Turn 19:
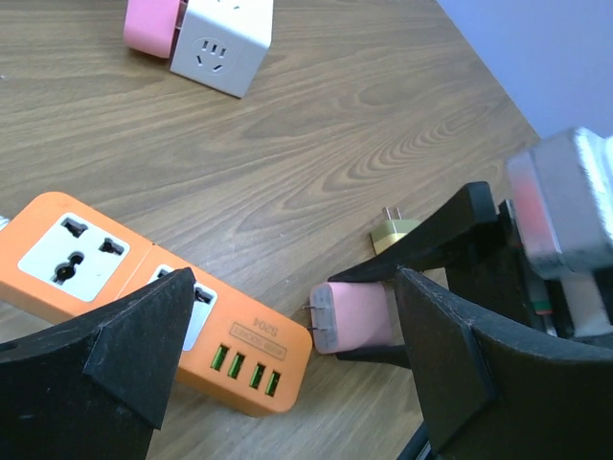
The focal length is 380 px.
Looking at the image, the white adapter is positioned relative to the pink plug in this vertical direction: up.
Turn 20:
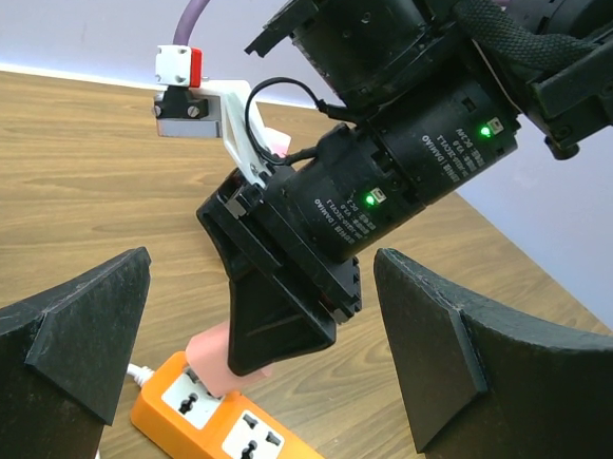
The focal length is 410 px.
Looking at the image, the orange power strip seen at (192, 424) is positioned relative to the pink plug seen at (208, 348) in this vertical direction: down.
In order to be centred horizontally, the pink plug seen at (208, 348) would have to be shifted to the right.
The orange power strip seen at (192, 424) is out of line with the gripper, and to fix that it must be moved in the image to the right.
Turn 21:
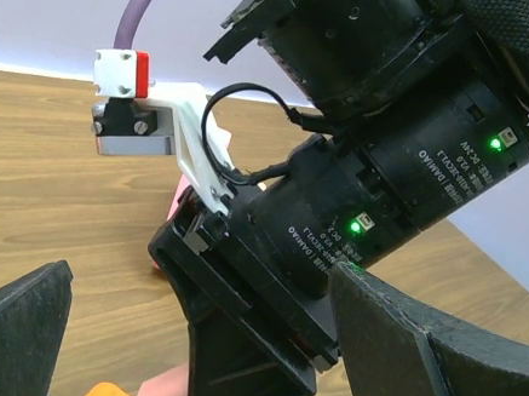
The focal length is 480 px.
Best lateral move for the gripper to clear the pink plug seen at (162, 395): right.
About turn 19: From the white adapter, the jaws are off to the right as seen in the photo.
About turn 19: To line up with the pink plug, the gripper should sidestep right.
